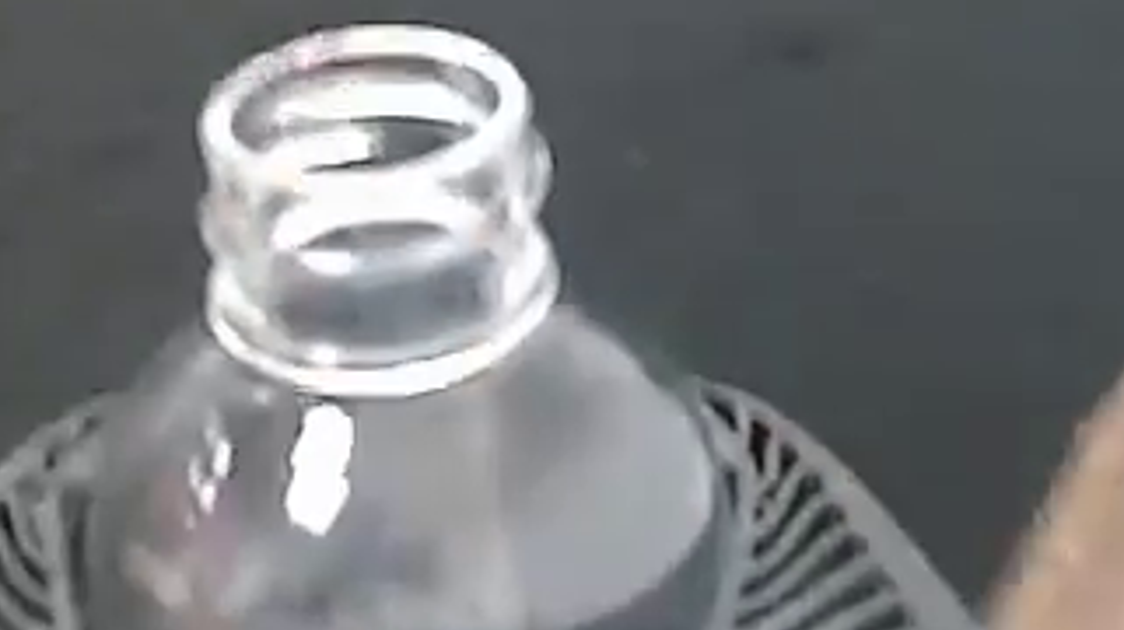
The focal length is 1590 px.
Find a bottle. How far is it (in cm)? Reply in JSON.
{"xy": [414, 526], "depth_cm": 10.1}
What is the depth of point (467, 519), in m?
0.101
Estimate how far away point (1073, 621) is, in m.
0.298
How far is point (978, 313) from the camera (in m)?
0.344
